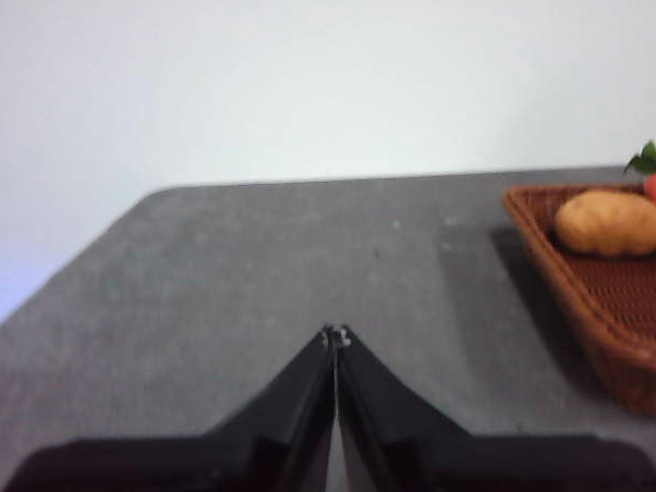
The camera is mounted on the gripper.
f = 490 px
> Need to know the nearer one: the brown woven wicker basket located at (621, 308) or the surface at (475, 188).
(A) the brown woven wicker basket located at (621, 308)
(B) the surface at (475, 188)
A
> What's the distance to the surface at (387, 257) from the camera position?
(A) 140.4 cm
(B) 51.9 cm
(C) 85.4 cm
B
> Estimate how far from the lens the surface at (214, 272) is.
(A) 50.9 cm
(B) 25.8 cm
A
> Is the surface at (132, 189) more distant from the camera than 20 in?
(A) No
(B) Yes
B
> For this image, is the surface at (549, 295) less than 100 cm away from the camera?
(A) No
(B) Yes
B
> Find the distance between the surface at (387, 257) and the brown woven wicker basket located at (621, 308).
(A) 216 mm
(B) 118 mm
A
